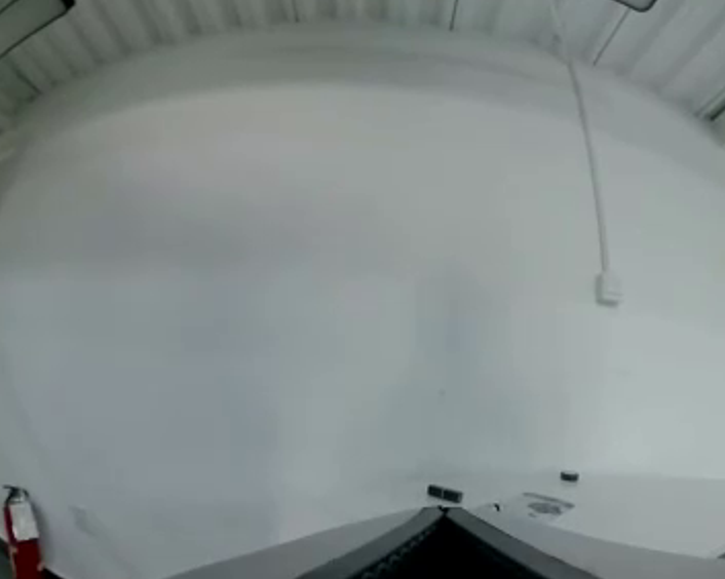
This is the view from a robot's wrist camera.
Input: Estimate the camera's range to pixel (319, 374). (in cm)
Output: 80.9 cm from the camera.
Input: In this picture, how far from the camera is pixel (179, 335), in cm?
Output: Roughly 89.1 cm.
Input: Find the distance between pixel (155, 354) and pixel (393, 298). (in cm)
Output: I'd say 72.9 cm.
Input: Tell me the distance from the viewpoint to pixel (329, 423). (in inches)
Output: Approximately 30.2 in.
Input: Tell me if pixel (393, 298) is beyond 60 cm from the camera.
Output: Yes
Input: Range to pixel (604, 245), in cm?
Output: It's about 82.8 cm away.
